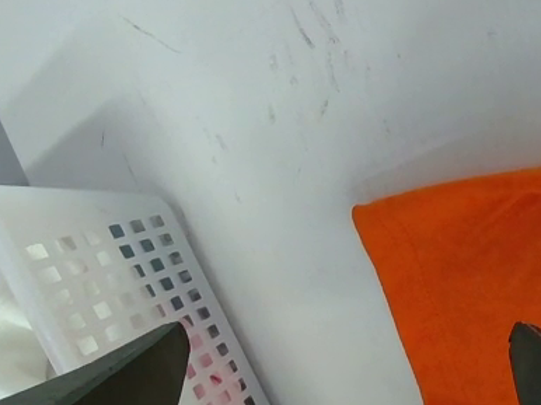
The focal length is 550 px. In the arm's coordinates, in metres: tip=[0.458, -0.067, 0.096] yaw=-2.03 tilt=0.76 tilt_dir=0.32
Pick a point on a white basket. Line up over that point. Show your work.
White basket: pixel (98, 265)
Spot straight below the gripper: (463, 252)
Offset right in the image ~ -0.139 m
Offset up in the image ~ -0.013 m
Image right, in the arm's axes = (cos(yaw), sin(yaw)) = (cos(-2.03), sin(-2.03)) = (-0.443, -0.896)
Image up, in the arm's axes = (-sin(yaw), cos(yaw)) = (0.896, -0.443)
Move = offset right * image right + offset up * image up = -0.139 * (-0.443, -0.896) + (-0.013) * (0.896, -0.443) = (0.050, 0.130) m
Goal = tip + move = (0.458, -0.067) + (0.050, 0.130) = (0.508, 0.063) m
Distance to move = sqrt(0.050**2 + 0.130**2) = 0.139 m
Lined up to begin with (within 0.02 m)? 0.139 >= 0.02, so no
